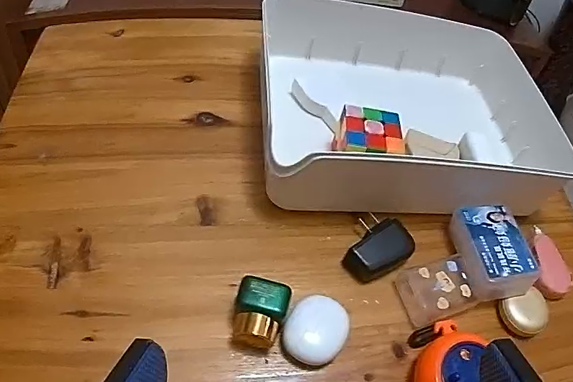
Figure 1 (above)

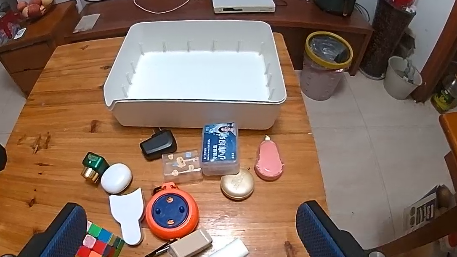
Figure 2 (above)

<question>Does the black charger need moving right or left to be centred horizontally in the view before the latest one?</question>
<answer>left</answer>
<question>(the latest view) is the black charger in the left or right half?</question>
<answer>left</answer>
